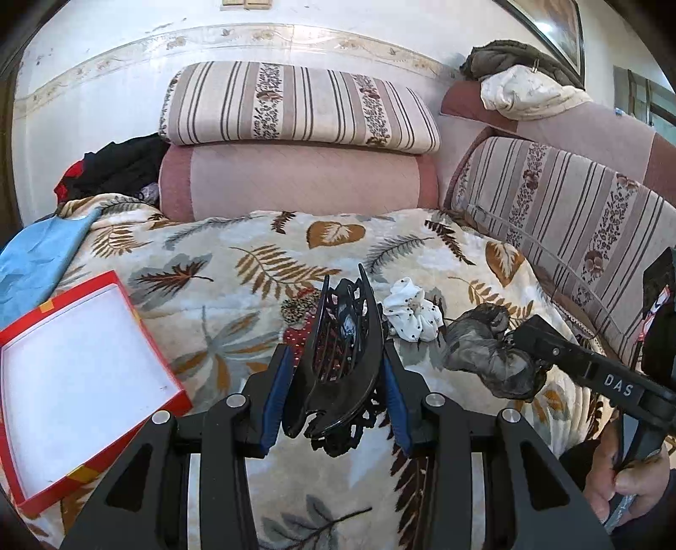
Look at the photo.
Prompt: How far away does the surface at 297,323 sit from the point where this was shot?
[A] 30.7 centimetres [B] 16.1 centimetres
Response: [A]

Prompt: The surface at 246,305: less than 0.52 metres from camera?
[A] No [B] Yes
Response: [B]

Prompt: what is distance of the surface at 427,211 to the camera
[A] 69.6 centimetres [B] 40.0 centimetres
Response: [A]

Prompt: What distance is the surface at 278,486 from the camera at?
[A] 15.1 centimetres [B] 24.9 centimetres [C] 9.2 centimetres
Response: [A]

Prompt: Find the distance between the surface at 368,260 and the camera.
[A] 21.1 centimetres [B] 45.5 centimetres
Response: [B]

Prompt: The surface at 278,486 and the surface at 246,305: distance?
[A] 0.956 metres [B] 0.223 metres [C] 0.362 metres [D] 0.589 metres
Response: [B]

